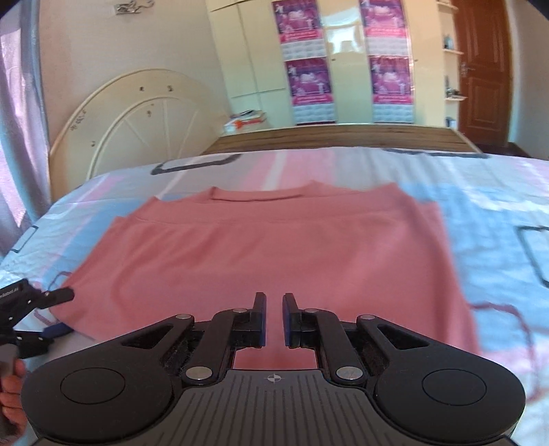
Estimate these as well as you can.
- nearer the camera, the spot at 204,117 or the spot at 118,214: The spot at 118,214
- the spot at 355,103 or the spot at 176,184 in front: The spot at 176,184
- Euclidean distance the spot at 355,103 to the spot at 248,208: 217.9 cm
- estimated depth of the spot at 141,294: 26.4 cm
